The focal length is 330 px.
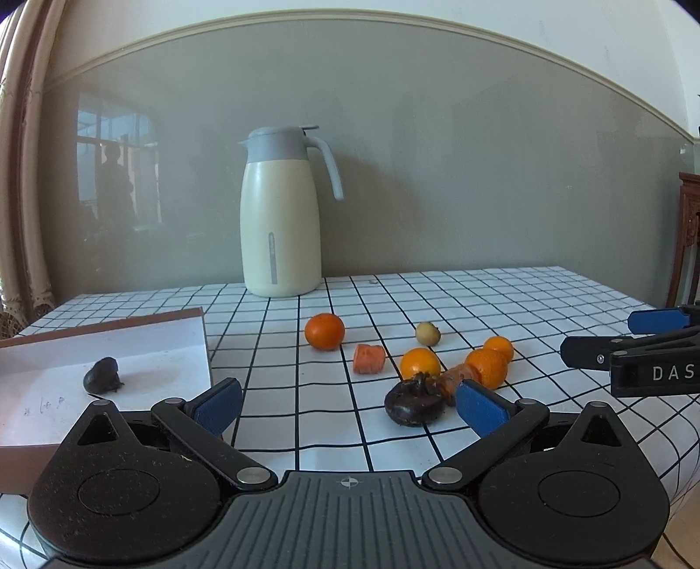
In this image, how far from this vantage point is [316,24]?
1.605 ft

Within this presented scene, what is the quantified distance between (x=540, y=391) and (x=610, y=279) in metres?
0.808

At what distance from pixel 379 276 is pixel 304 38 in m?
0.524

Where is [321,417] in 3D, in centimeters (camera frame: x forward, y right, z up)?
(24.6, -2.3, -9.1)

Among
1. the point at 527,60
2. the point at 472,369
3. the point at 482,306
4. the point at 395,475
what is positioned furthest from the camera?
the point at 527,60

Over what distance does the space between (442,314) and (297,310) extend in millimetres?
208

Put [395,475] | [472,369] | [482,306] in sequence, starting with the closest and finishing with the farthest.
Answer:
[395,475] → [472,369] → [482,306]

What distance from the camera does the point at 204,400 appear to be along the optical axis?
103 millimetres

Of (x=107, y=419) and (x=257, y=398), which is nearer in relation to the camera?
(x=107, y=419)

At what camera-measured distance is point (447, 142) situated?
0.602 m

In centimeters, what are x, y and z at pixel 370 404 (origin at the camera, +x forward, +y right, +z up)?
(26.3, 1.7, -8.4)

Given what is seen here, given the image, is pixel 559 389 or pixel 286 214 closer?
pixel 559 389

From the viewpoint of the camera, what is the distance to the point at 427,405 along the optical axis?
0.224 meters

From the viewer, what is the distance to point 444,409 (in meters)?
0.248

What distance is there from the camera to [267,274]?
0.502 meters

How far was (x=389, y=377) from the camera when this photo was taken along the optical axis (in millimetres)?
300

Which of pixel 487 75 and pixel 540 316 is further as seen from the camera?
pixel 487 75

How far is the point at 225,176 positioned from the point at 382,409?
53.2 cm

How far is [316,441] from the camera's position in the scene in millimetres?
220

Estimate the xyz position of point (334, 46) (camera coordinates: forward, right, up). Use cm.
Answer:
(51.1, -3.3, 51.7)

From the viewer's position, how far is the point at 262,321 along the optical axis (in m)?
0.432

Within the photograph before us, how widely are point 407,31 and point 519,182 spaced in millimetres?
422

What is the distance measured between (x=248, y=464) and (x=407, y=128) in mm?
662
